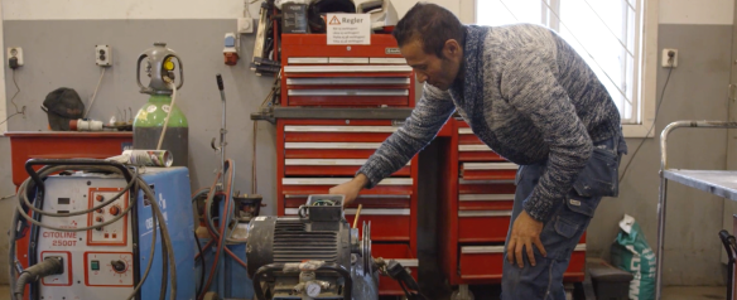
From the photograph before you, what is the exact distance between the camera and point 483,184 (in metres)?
2.66

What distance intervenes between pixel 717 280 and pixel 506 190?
5.58 feet

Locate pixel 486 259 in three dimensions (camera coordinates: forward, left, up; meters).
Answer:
(2.66, -0.61, -0.57)

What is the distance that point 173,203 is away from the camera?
2.17 metres

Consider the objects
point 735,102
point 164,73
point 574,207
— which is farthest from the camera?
point 735,102

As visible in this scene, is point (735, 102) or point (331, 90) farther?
point (735, 102)

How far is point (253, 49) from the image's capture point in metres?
3.14

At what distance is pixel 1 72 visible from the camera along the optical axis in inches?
126

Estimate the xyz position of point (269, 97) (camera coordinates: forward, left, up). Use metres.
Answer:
(3.13, 0.59, 0.31)

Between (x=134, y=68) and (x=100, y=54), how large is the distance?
7.6 inches

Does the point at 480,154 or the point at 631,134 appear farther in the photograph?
the point at 631,134

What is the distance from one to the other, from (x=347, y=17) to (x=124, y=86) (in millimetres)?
1530

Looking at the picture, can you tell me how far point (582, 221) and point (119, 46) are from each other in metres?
2.82

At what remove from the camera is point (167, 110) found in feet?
8.52

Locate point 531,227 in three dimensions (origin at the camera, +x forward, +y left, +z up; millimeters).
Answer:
(1408, -450, -214)

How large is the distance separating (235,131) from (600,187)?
2.25m

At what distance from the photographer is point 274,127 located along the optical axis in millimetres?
3157

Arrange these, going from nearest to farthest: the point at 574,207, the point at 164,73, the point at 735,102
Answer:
the point at 574,207 < the point at 164,73 < the point at 735,102

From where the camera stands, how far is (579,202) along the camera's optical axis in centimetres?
147

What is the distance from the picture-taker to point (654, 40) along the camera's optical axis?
3.14m

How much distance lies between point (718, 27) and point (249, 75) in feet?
9.48

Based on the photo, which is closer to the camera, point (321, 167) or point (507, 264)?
point (507, 264)

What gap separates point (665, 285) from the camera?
10.4 ft
